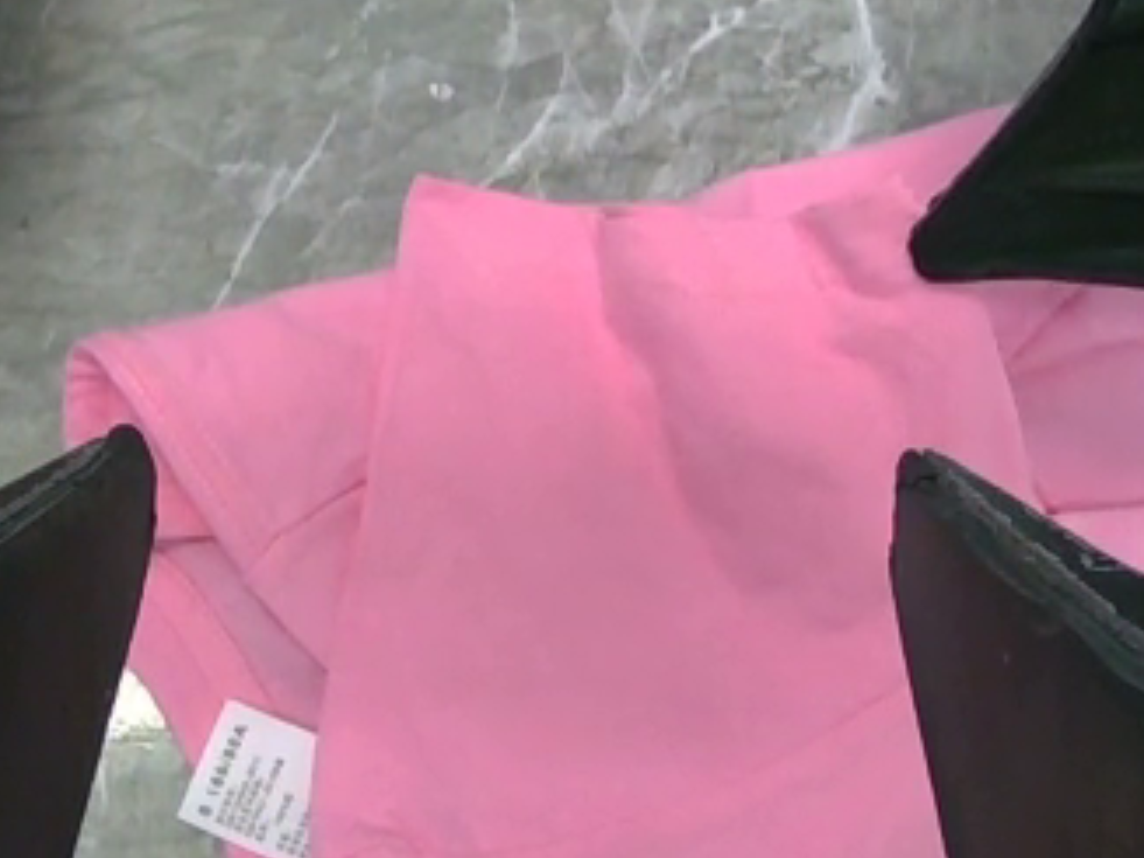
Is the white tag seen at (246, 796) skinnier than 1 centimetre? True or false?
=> false
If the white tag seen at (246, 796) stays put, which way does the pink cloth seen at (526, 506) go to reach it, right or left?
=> left
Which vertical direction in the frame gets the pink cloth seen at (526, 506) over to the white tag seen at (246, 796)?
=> down
